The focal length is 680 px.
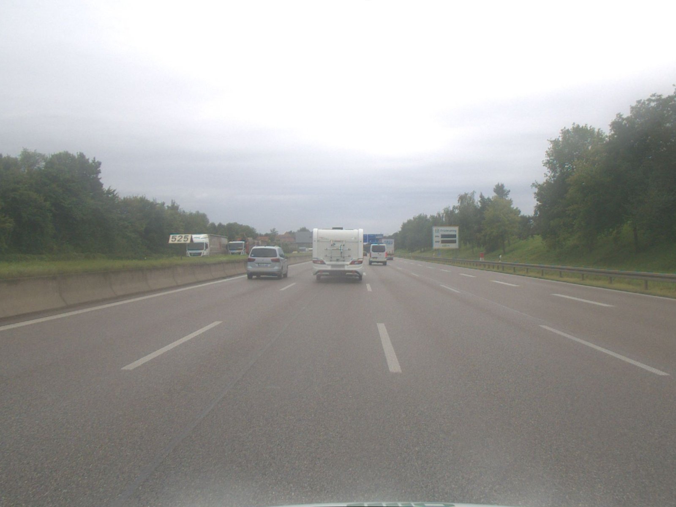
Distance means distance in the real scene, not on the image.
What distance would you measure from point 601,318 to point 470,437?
452 inches

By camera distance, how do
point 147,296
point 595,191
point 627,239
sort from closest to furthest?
point 147,296 < point 595,191 < point 627,239

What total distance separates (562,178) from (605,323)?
193 ft

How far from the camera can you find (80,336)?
1192cm

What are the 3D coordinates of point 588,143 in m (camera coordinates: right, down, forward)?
(25.92, -10.92, 69.66)

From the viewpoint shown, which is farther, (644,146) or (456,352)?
(644,146)

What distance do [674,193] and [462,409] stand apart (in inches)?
1753

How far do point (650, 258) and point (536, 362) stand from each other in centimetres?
4989

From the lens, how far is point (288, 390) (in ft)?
24.5

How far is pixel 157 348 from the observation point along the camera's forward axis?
34.6 ft

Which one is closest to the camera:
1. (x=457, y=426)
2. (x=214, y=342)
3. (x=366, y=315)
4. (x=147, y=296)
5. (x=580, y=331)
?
(x=457, y=426)

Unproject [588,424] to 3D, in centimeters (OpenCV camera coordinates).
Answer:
(225, 147, 607)

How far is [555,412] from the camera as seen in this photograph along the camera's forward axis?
649 centimetres

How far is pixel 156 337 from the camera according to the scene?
11864 mm

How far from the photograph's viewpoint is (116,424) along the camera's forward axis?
19.9 ft

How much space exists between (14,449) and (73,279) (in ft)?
44.8

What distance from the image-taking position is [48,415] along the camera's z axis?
6348 mm

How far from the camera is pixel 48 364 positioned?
9.11 meters

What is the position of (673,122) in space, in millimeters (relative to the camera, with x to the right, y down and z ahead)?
(23614, -8816, 47118)

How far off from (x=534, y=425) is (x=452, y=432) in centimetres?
80

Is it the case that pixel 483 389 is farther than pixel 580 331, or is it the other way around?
pixel 580 331

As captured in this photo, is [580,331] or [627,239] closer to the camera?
[580,331]

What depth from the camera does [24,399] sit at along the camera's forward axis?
6.96m
